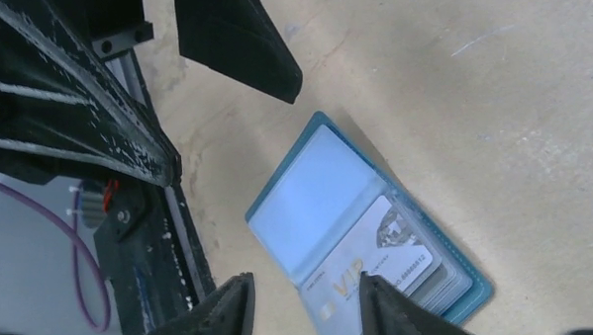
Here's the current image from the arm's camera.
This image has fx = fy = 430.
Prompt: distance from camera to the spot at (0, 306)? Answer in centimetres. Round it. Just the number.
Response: 71

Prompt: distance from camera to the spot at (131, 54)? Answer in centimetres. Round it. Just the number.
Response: 55

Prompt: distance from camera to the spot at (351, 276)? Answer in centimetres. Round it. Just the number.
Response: 25

